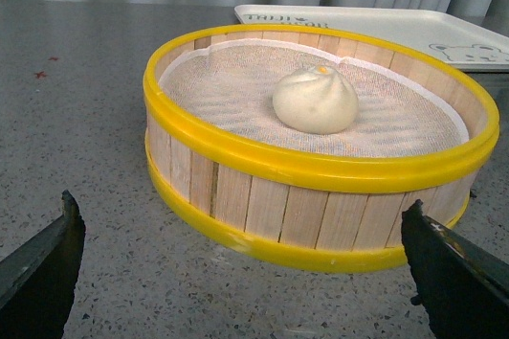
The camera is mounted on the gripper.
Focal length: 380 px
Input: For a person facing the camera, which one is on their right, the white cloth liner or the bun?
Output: The white cloth liner.
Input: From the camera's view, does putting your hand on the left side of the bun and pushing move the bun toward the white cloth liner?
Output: No.
